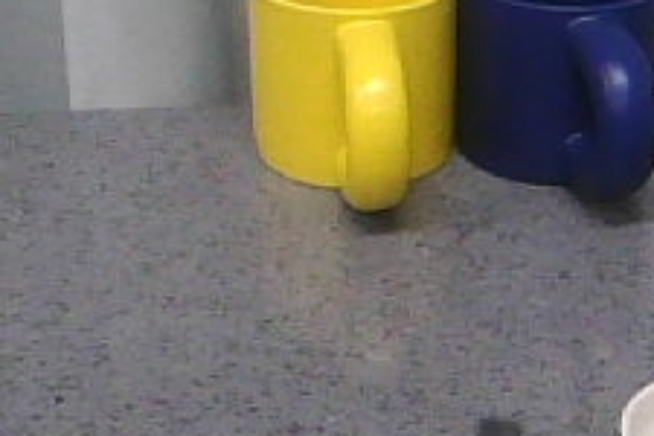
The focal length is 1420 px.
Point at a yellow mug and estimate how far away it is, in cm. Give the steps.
Location: (353, 15)
Opposite edges: (254, 75), (451, 75)
Size in pixels = 451 − 254 = 197 px
Actual size ≈ 8.3 cm
Distance from the camera = focal length × actual size ÷ size in pixels = 1420 × 8.3 ÷ 197 = 59.8 cm
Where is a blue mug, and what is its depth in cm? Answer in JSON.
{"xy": [559, 15], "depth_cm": 56.7}
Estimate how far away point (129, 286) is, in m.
0.53
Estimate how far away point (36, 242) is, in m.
0.56
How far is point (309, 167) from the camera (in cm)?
60.1
